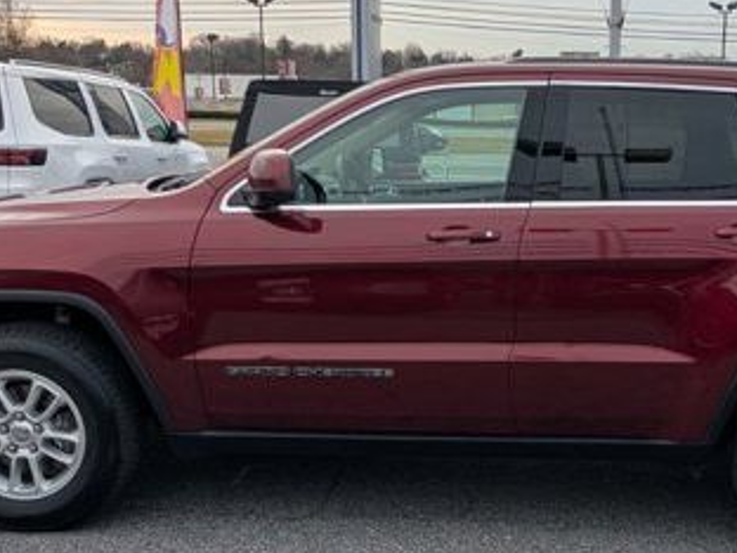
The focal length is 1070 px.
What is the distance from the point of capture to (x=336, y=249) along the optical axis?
3.88 m

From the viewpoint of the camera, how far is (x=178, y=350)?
402cm

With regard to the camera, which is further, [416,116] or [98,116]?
[98,116]

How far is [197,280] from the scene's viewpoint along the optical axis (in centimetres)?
397

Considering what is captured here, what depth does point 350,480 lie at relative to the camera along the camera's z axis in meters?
4.68

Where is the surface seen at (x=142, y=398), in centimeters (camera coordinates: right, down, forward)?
(-85, 47, 423)

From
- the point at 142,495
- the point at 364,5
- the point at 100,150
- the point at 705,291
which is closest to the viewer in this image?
the point at 705,291

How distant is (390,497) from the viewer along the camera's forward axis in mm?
4473

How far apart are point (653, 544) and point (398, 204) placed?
1599 mm

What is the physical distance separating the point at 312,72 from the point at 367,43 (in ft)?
88.3

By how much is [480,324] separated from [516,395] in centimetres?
29

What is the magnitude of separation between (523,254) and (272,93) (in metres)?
5.11

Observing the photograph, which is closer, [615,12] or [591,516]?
[591,516]

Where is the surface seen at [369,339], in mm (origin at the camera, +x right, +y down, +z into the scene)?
(8, 227, 3891)

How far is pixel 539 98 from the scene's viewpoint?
12.9ft

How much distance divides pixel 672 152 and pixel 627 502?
4.97ft

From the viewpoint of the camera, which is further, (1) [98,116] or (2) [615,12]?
(2) [615,12]

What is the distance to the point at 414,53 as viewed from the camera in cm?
1774

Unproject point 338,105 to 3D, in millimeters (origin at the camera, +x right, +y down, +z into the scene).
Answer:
(-102, -635, 4067)

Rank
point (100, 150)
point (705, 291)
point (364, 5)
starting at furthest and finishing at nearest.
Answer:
point (364, 5), point (100, 150), point (705, 291)

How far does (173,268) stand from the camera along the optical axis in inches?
157

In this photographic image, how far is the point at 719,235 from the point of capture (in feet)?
12.0

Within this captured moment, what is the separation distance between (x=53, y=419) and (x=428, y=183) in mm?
1668
